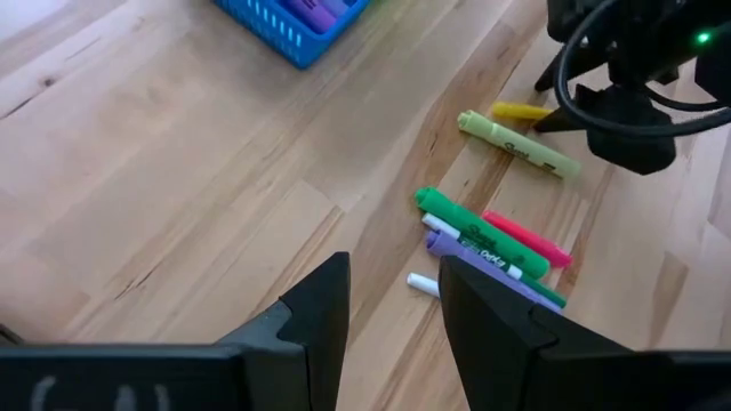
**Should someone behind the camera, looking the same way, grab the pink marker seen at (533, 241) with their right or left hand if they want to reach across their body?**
Left.

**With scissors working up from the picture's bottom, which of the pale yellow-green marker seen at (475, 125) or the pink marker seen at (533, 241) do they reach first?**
The pink marker.

